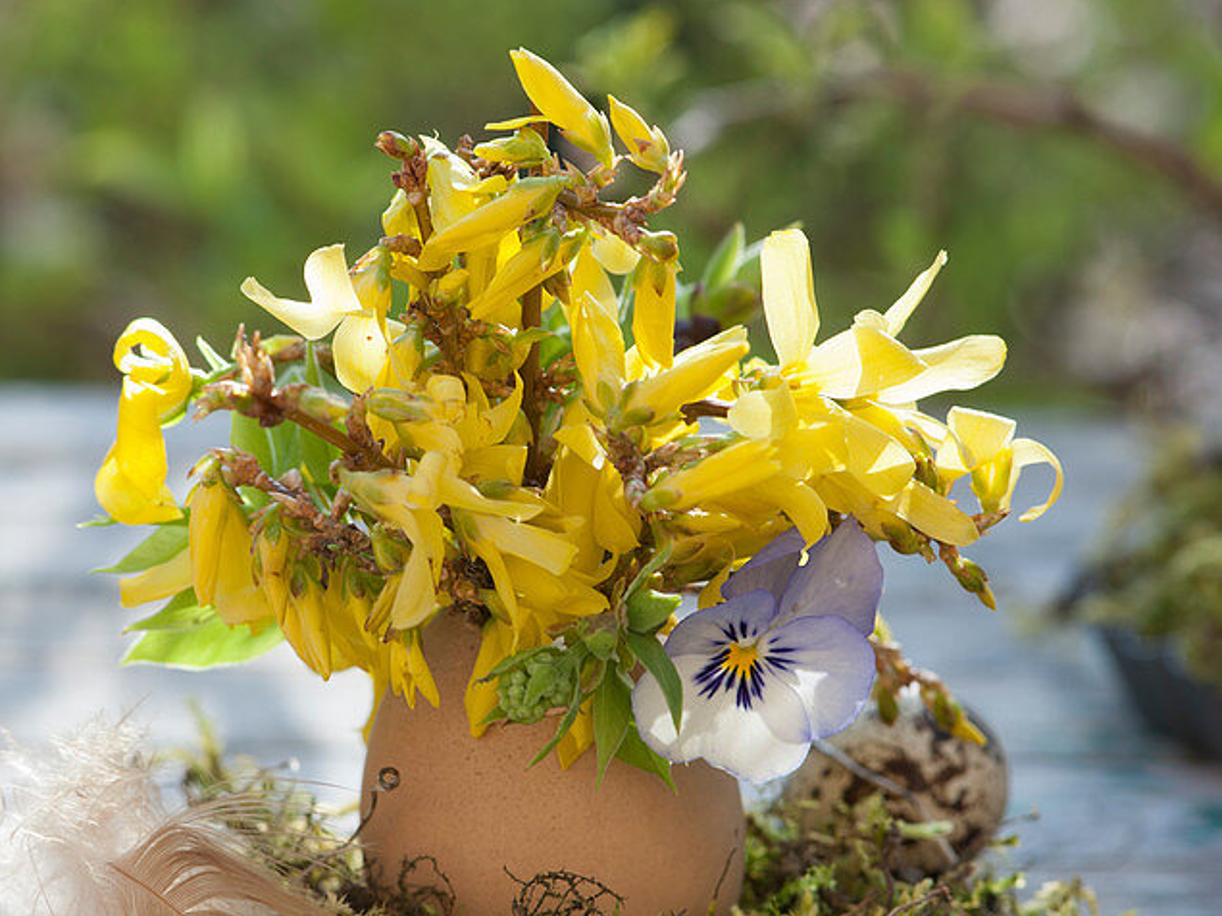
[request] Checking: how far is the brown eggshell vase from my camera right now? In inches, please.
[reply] 13.8
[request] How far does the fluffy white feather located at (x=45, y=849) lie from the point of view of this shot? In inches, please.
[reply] 13.6
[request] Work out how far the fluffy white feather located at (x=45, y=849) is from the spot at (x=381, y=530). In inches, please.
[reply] 2.5
